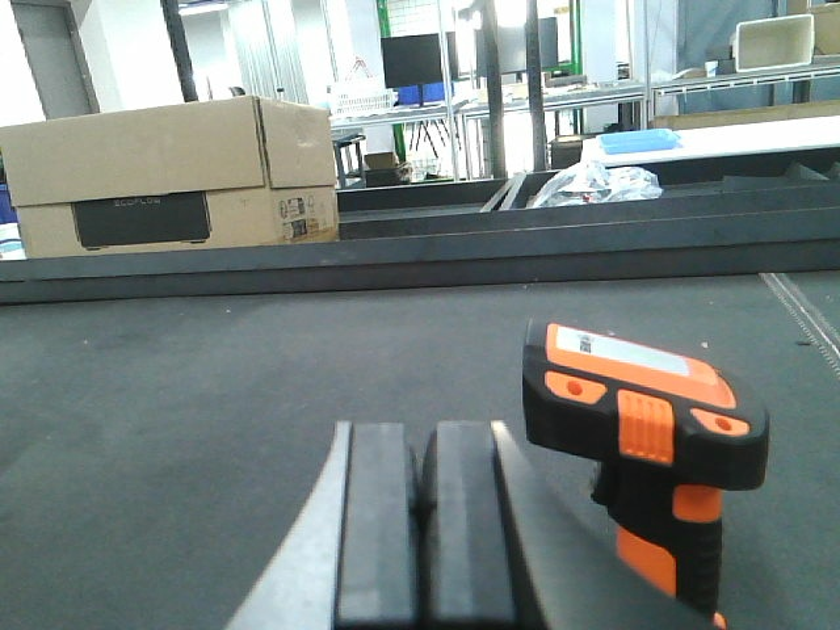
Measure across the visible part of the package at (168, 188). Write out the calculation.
Real size ≈ 21.9 cm
Opposite edges: (163, 108), (173, 248)
Apparent size = √((173 − 163)² + (248 − 108)²) = 140 px
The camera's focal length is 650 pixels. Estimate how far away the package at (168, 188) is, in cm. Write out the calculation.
Depth = focal length × real size / apparent size = 650 × 21.9 / 140 = 101.7 cm
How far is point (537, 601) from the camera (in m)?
0.074
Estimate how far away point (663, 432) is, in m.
0.253
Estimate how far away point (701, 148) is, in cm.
195.5
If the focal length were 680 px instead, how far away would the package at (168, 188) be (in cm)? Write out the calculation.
Depth = focal length × real size / apparent size = 680 × 21.9 / 140 = 106.4 cm
